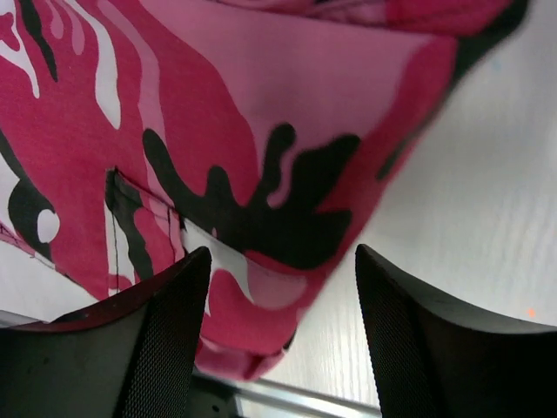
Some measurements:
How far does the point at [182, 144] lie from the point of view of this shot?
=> 17.5 cm
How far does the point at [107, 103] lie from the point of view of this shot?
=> 18.1 cm
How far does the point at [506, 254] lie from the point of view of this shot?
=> 14.2 cm
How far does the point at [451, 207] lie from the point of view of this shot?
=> 14.3 cm
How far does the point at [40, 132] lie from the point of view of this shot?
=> 20.5 cm
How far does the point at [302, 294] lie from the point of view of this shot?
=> 18.6 cm
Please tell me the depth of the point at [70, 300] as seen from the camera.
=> 28.0 cm
